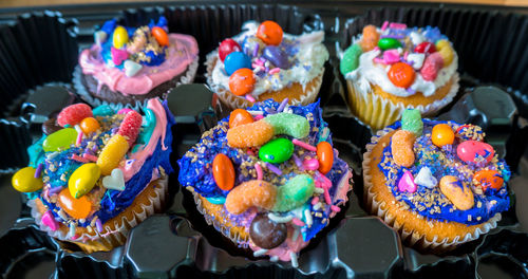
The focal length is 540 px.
<question>the cupcake paper liner at [401, 227] further than 30 cm from cam</question>
<answer>No</answer>
<question>what is distance between the white fluted paper liner at [118, 226] and the cupcake at [267, 178]
(in cm) Round it.</question>
<answer>About 7 cm apart.</answer>
<question>The cupcake at [267, 178] is less than 10 cm from camera, true?</question>
<answer>No</answer>
